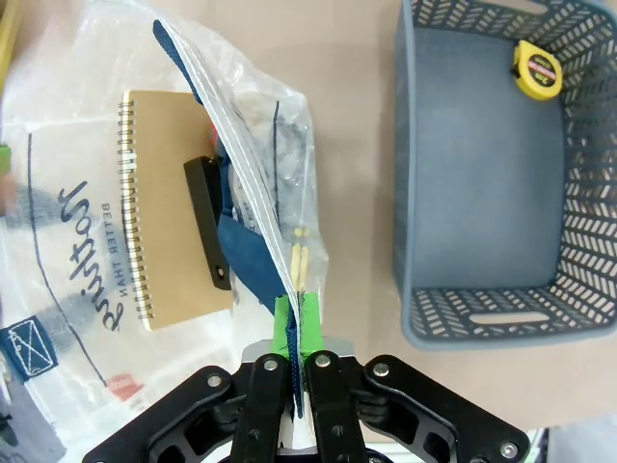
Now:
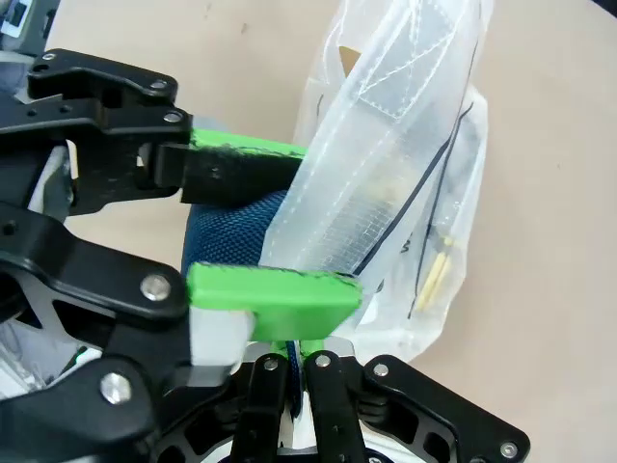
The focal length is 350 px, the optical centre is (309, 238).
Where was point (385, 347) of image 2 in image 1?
hidden
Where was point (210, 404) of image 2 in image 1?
on the gripper
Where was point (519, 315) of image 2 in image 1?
hidden
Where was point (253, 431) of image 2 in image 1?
on the gripper
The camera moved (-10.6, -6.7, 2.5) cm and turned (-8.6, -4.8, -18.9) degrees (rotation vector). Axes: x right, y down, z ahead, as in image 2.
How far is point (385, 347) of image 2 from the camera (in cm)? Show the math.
Same point in image 1: hidden, so can't triangulate
Depth ≈ 35.7 cm
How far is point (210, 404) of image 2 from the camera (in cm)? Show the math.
Same point in image 1: it moves with the camera, so can't triangulate
Depth ≈ 8.9 cm
